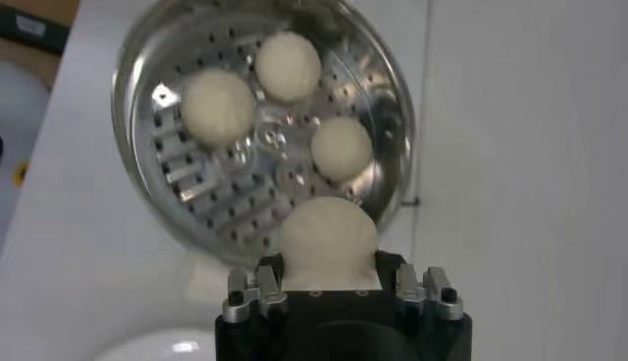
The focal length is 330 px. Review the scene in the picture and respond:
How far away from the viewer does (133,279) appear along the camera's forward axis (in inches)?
16.90

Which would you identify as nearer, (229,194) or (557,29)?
(229,194)

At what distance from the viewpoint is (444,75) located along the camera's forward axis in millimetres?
610

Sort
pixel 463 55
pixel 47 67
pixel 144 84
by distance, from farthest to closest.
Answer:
pixel 47 67 > pixel 463 55 > pixel 144 84

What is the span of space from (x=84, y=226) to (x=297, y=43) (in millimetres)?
354

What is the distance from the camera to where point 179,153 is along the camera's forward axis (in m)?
0.321

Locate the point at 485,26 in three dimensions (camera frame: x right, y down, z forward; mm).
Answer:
(288, -271, 556)

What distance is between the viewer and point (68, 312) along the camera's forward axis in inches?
15.67

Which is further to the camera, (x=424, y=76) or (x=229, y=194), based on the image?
(x=424, y=76)

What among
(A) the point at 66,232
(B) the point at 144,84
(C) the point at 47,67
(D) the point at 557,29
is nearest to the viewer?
(B) the point at 144,84

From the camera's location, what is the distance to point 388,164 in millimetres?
357

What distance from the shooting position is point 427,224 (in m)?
0.597

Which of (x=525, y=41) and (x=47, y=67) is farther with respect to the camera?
(x=47, y=67)

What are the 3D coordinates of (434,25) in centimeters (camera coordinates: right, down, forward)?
(24.1, -32.9, 66.9)

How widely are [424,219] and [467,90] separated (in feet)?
0.782

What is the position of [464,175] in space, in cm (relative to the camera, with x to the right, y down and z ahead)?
(24.7, -1.5, 54.6)

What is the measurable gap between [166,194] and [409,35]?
56.0cm

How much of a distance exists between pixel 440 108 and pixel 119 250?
570 mm

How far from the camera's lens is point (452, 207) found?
55.3 centimetres

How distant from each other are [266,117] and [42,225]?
315 mm

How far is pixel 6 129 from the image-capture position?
822mm

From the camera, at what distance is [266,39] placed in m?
0.352

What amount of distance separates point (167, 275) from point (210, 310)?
0.256 ft
